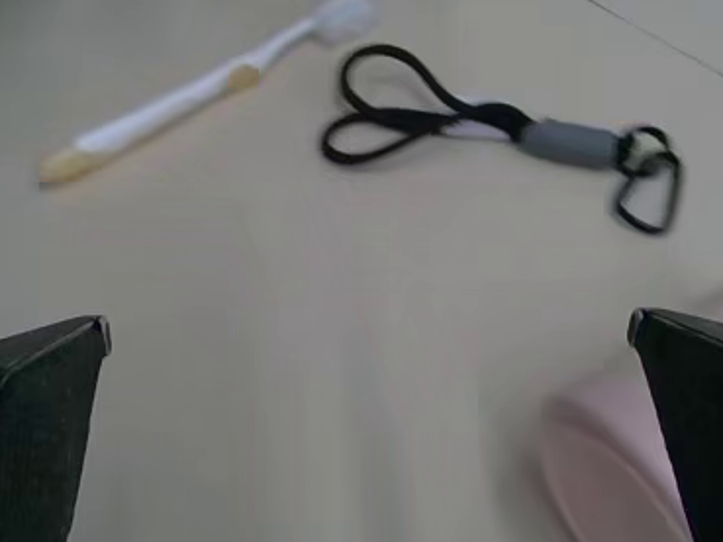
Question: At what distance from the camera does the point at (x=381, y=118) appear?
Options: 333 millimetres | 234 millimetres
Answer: 333 millimetres

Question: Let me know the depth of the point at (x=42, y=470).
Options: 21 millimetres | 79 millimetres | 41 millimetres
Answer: 79 millimetres

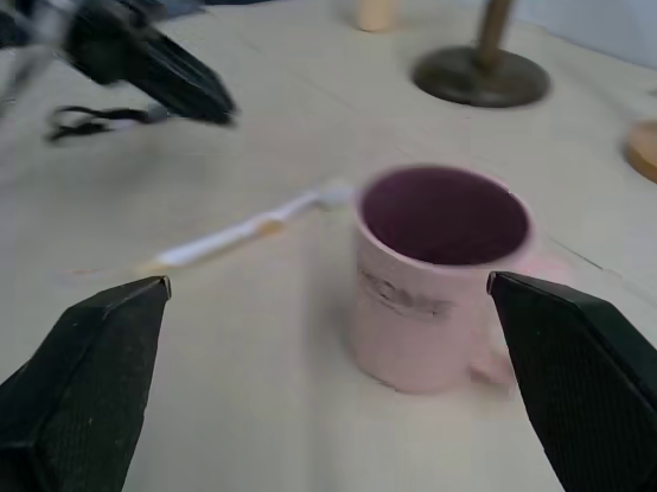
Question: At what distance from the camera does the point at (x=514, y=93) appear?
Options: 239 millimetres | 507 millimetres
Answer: 507 millimetres

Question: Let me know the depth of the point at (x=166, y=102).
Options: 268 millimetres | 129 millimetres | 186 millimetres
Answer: 268 millimetres

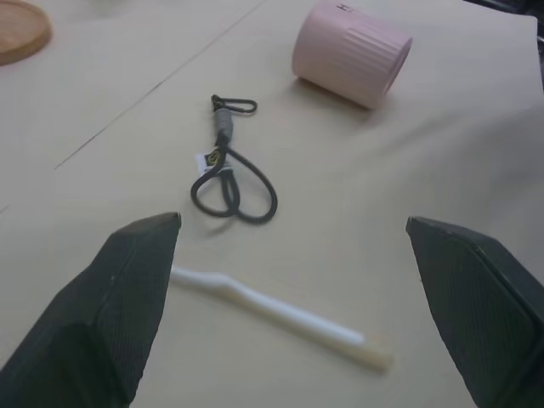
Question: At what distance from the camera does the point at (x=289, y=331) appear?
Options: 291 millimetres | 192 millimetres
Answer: 192 millimetres

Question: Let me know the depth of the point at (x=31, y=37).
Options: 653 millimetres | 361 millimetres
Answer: 361 millimetres

